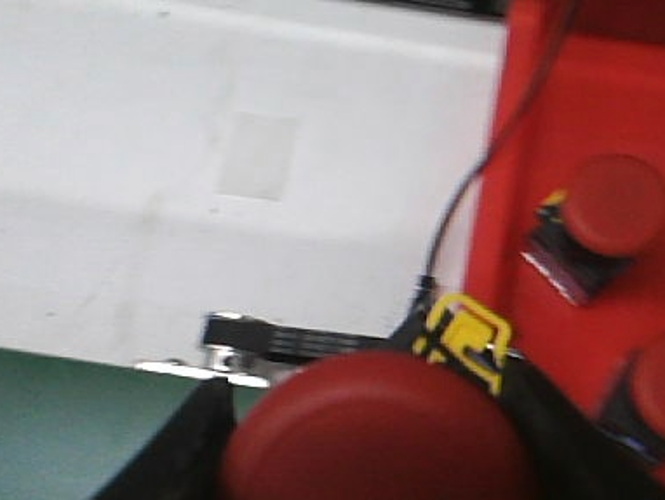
estimated 3D distance, the surface at x=591, y=326 to the surface at x=13, y=446: 8.8 inches
the surface at x=13, y=443 depth from viewpoint: 11.3 inches
the surface at x=18, y=283 camera depth: 14.7 inches
the surface at x=658, y=21 depth beyond the surface at x=13, y=446: 3.4 inches
the surface at x=591, y=326 observed depth: 14.0 inches
range the surface at x=599, y=147 to the surface at x=195, y=331: 7.7 inches
